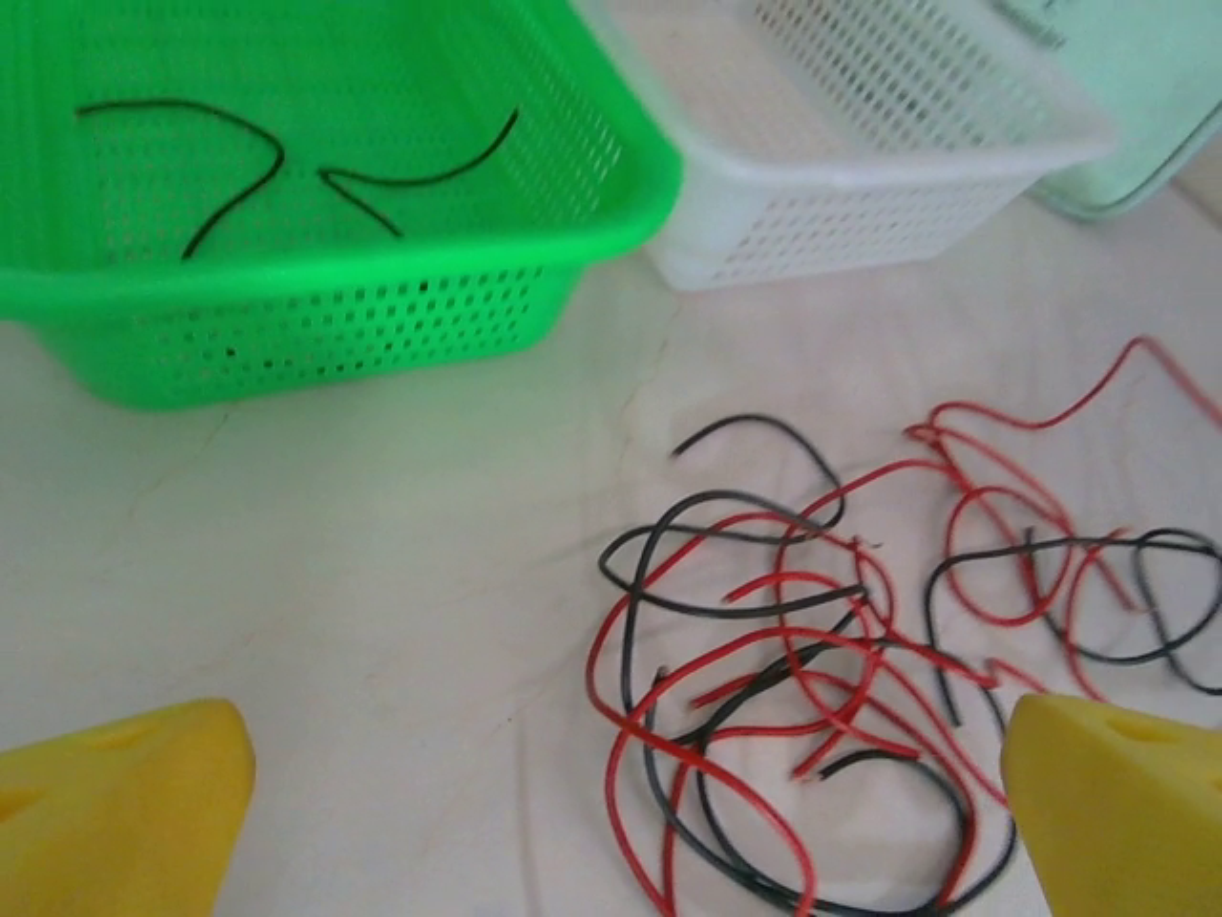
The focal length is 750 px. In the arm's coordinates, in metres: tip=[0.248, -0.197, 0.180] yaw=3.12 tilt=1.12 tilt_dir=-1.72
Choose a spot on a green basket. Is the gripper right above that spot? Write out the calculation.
Green basket: at (298, 291)
Spot straight below the gripper: (487, 904)
Gap right in the image ≈ -0.078 m
Gap up in the image ≈ 0.141 m
Image right, in the arm's axes = (cos(yaw), sin(yaw)) = (cos(3.12), sin(3.12)) = (-1.000, 0.022)
Image up, in the arm's axes = (-sin(yaw), cos(yaw)) = (-0.022, -1.000)
Move = gap right · image right + gap up · image up = -0.078 · (-1.000, 0.022) + 0.141 · (-0.022, -1.000) = (0.075, -0.143) m
Goal = tip + move = (0.248, -0.197) + (0.075, -0.143) = (0.323, -0.340) m
Length of the move = √(0.075² + (-0.143)²) = 0.161 m
Lined up (within 0.02 m)? 0.161 ≥ 0.02, so no
